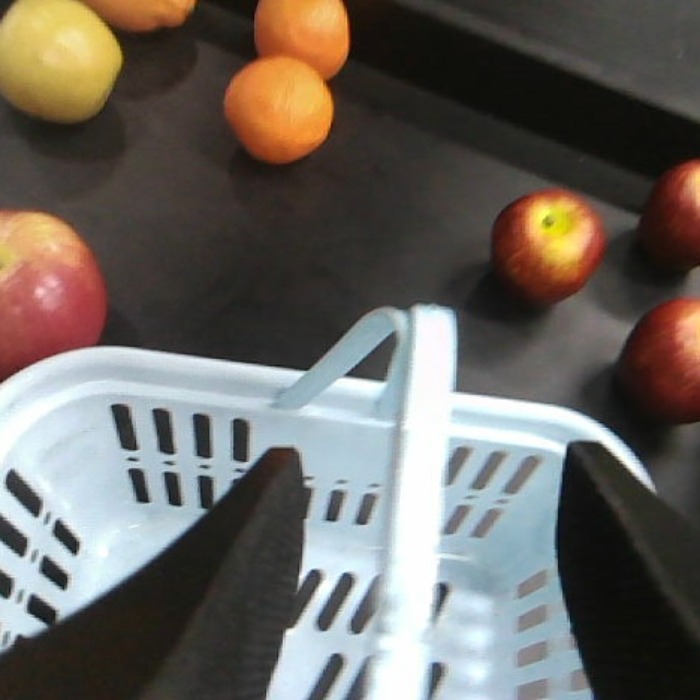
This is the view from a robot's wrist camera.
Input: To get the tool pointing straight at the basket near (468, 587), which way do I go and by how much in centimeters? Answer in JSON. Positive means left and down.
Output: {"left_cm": -2.4, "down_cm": 23.3}
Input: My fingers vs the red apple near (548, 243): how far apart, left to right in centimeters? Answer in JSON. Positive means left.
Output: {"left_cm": -8.2}
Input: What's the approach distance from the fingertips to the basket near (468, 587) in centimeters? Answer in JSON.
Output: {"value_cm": 23.5}
